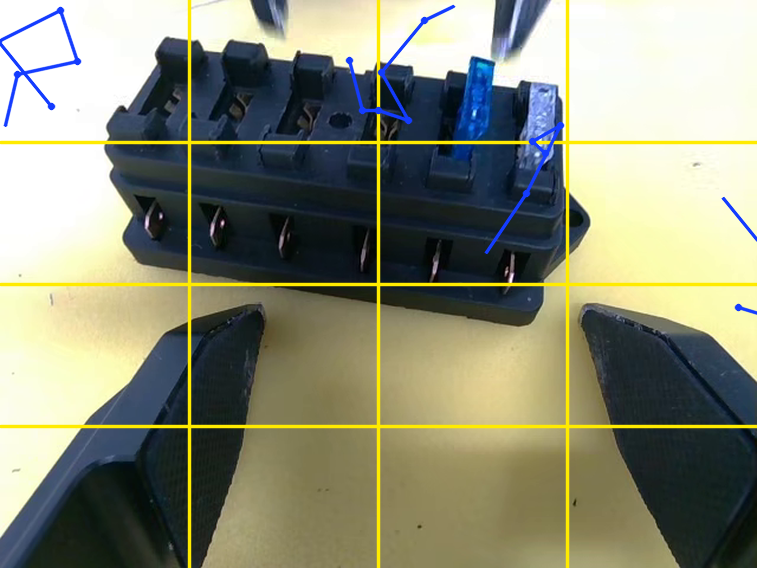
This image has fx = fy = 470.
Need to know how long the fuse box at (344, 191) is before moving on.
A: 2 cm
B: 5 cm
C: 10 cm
C
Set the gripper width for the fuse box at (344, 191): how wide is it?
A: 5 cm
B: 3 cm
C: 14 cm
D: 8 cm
A
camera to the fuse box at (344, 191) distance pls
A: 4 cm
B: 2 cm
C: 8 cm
C
